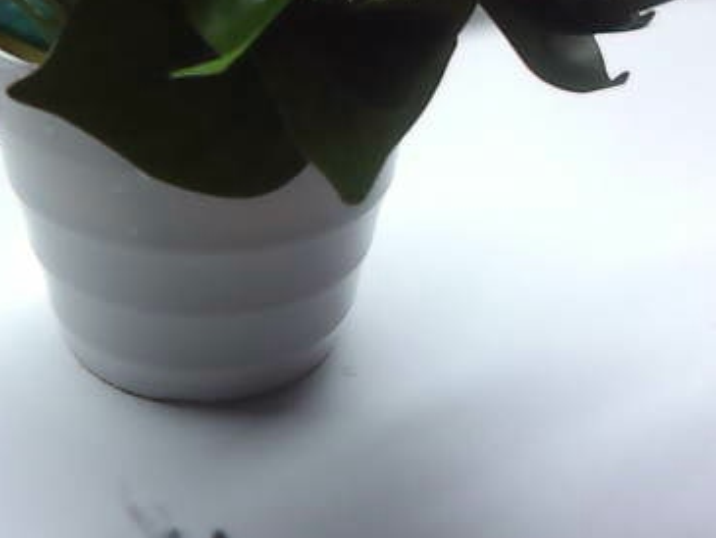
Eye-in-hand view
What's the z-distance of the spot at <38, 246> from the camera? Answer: about 305 mm
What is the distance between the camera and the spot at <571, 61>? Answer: about 202 mm
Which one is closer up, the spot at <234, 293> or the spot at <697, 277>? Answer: the spot at <234, 293>
